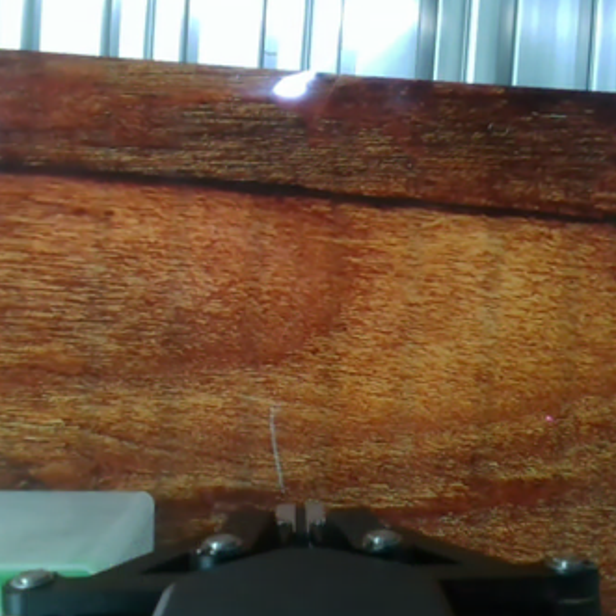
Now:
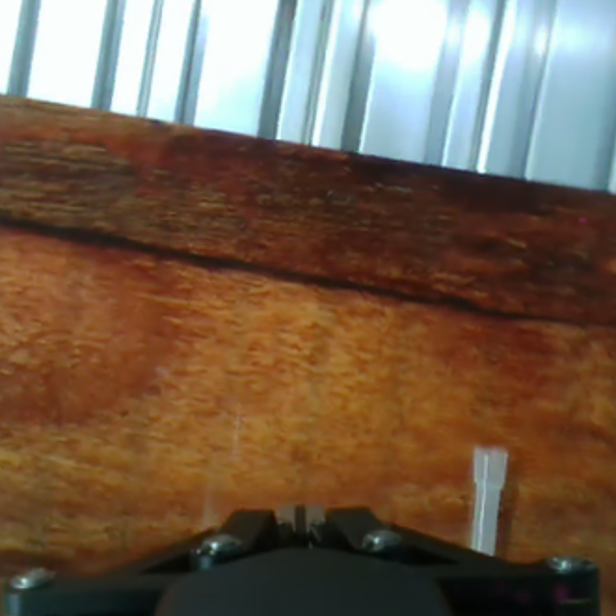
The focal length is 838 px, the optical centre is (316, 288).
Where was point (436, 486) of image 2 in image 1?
[615, 396]
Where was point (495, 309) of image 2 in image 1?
out of view
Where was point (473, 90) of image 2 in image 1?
[615, 17]
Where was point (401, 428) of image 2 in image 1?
[577, 343]
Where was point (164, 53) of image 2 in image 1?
[323, 10]
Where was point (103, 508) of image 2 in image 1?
[302, 442]
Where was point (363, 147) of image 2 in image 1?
[516, 81]
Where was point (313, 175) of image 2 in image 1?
[472, 111]
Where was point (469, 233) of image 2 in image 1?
out of view
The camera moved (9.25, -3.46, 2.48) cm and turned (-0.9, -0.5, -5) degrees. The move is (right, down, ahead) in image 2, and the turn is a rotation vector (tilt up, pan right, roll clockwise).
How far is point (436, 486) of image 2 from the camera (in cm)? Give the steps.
Same point in image 1: (615, 396)
Lens distortion: small
With the camera's turn undone = (615, 396) rotated by (0.9, 0.5, 5) degrees = (613, 409)
Parallax in x = 613 - 436 = 177 px
Pixels from centre = 613 - 316 = 297 px
Depth = (focal length · move right - pixels from centre · move ahead) / parallax = (838 · 9.25 - 297 · 2.48) / 177 = (7751.5 - 736.56) / 177 = 7014.94 / 177 = 39.6 cm
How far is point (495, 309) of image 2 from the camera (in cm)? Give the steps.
Same point in image 1: out of view, so can't triangulate
Estimated depth ≈ 40.0 cm
